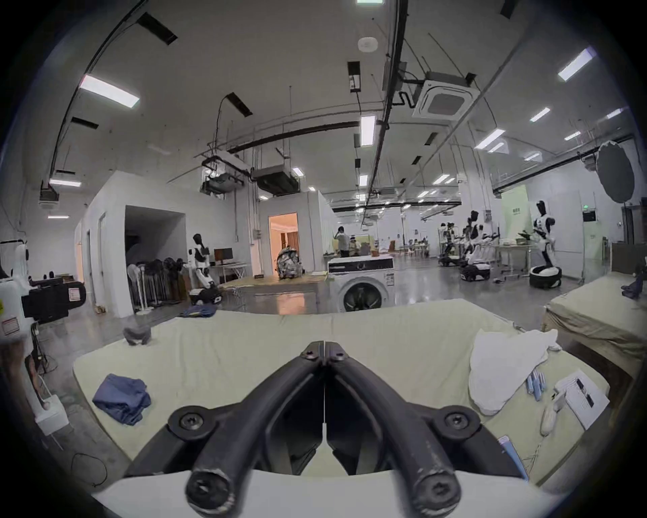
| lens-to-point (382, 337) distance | 0.75 m |
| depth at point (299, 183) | 6.86 m |
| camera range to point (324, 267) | 6.69 m |
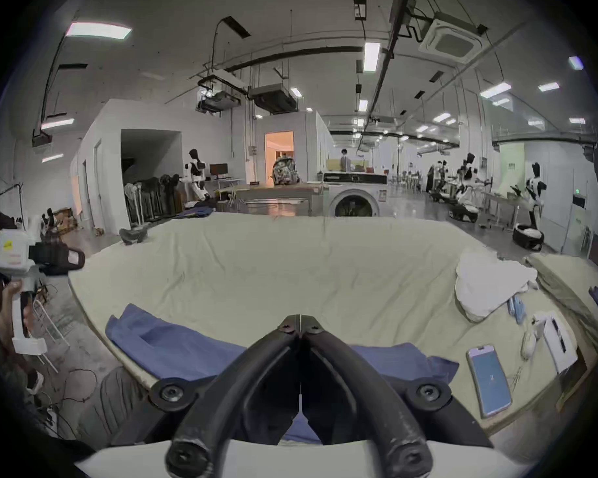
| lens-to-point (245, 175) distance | 6.05 m |
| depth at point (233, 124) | 5.52 m |
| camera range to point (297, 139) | 5.96 m |
